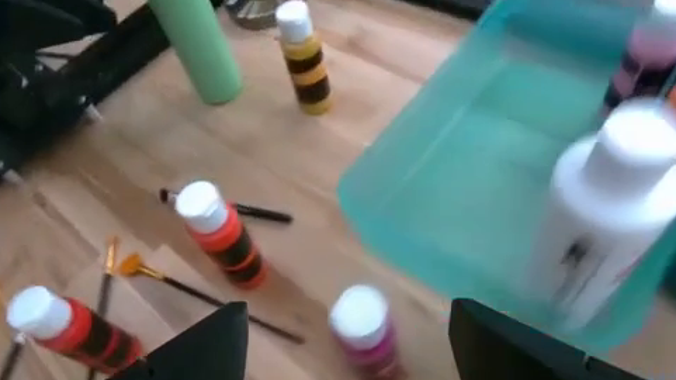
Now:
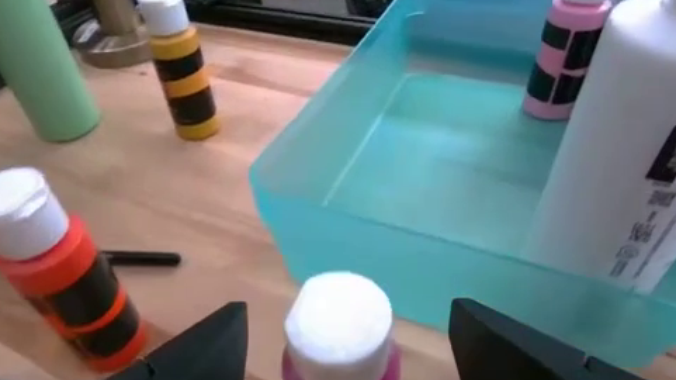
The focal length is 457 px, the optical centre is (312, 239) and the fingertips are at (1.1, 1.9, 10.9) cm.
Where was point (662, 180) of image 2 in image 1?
[576, 259]
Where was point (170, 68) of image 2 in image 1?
[297, 64]
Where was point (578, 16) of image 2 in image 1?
[649, 54]
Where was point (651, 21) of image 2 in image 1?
[569, 180]
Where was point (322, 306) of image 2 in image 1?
[349, 309]
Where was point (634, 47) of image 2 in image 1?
[559, 195]
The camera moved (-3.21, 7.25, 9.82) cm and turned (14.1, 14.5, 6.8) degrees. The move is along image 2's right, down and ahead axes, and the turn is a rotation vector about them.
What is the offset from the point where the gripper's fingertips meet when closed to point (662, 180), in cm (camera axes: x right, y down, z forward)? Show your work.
In image 1: (576, 259)
Lens distortion: small
Corrected for the turn = (576, 259) rotated by (-14.1, -14.5, -6.8) degrees = (451, 344)
Disparity in x = 451 - 662 = -211 px
Pixels from centre = 451 - 312 = 139 px
Depth = (focal length * move right - pixels from centre * move ahead) / disparity = (457 * (-3.21) - 139 * 9.82) / (-211) = (-1466.97 - 1364.98) / (-211) = -2831.95 / (-211) = 13.4 cm
Right of the camera = (x - centre x) * depth / focal length = (662 - 312) * 13.4 / 457 = 10.3 cm
Down from the camera = (y - centre y) * depth / focal length = (180 - 239) * 13.4 / 457 = -1.7 cm
Offset = (right, down, depth) - fingertips = (10.3, -1.7, 13.4) - (1.1, 1.9, 10.9) = (9.2, -3.6, 2.5) cm
Between the fingers? no
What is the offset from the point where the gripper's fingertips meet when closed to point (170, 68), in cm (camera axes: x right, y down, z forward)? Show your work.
In image 1: (297, 64)
Lens distortion: small
Corrected for the turn = (297, 64) rotated by (-14.1, -14.5, -6.8) degrees = (168, 189)
Disparity in y = 189 - 68 = 121 px
Pixels from centre = 189 - 239 = -50 px
Depth = (focal length * move down - pixels from centre * move ahead) / disparity = (457 * 7.25 - (-50) * 9.82) / 121 = (3313.25 - (-491)) / 121 = 3804.25 / 121 = 31.4 cm
Right of the camera ≈ -9.9 cm
Down from the camera ≈ -11.9 cm
Offset = (right, down, depth) - fingertips = (-9.9, -11.9, 31.4) - (1.1, 1.9, 10.9) = (-11.0, -13.8, 20.5) cm
Between the fingers? no
